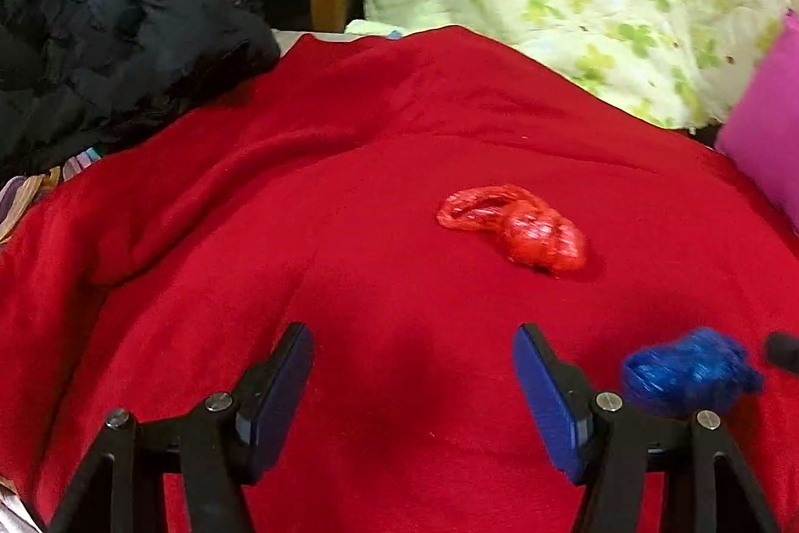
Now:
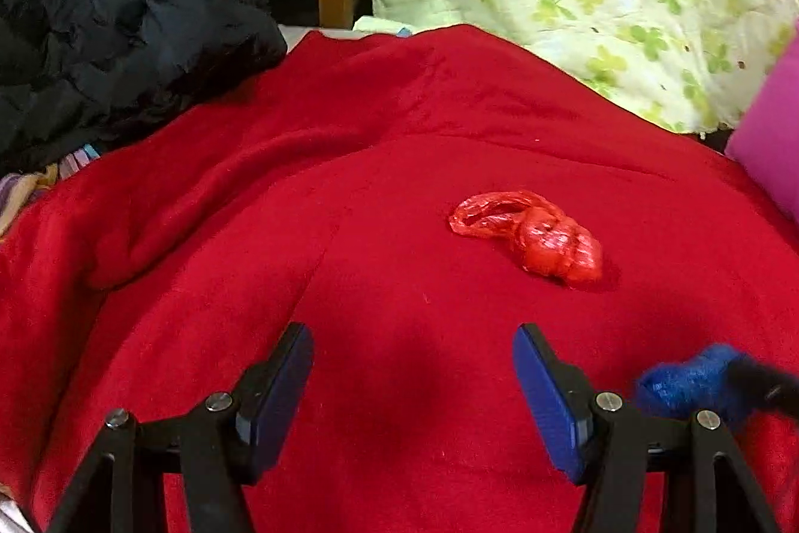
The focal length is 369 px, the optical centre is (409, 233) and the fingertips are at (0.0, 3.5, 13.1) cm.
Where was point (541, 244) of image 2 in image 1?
[525, 234]
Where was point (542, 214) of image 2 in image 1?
[526, 206]
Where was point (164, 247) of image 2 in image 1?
[164, 245]
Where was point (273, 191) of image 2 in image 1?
[270, 189]
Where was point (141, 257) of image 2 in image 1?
[141, 256]
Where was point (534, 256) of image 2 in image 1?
[519, 246]
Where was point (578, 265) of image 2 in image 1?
[561, 254]
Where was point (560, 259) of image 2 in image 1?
[544, 249]
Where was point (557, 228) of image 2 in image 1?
[540, 219]
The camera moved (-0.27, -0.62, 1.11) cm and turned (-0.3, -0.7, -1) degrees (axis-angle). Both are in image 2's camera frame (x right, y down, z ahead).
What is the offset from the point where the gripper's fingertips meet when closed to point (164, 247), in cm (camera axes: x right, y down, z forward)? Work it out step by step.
In image 1: (164, 245)
Lens distortion: too large to triangulate
Depth: about 26.9 cm
Right of the camera: about -21.3 cm
Down from the camera: about 1.2 cm
From the fingertips = (right, down, depth) - fingertips = (-21.3, 1.2, 26.9) - (0.0, 3.5, 13.1) = (-21.3, -2.3, 13.8) cm
Would closing now pinch that exact spot? no
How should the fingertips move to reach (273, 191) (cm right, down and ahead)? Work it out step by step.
In image 1: (270, 189)
Lens distortion: small
Corrected for the turn = (270, 189) rotated by (0.3, 0.7, 1) degrees = (276, 185)
Shift in y = 185 - 191 = -6 px, too small to triangulate
Depth: about 33.7 cm
Right of the camera: about -13.1 cm
Down from the camera: about -4.1 cm
From the fingertips = (right, down, depth) - fingertips = (-13.1, -4.1, 33.7) - (0.0, 3.5, 13.1) = (-13.1, -7.6, 20.6) cm
Would closing now pinch that exact spot? no
